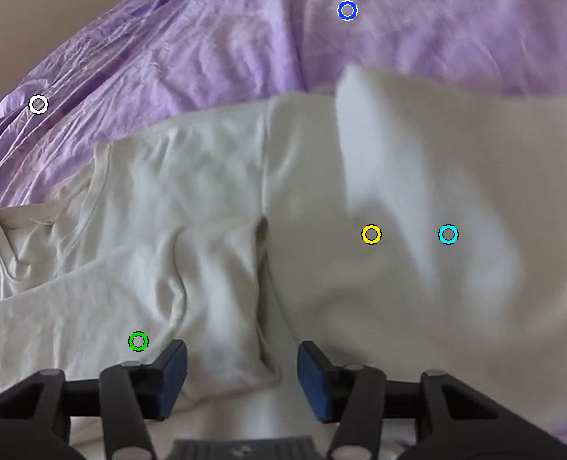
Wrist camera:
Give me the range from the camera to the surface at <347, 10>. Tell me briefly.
Roughly 28.2 cm from the viewpoint.
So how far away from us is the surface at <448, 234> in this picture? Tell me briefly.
Depth: 15.0 cm.
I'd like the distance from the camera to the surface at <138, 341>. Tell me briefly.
Its depth is about 20.7 cm.
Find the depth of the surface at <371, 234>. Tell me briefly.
18.7 cm, roughly.
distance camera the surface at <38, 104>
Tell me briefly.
Estimated at 52.5 cm.
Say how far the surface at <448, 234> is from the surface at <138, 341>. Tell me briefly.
Close to 18.0 cm.
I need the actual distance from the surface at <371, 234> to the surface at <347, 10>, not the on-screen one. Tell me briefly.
About 21.6 cm apart.
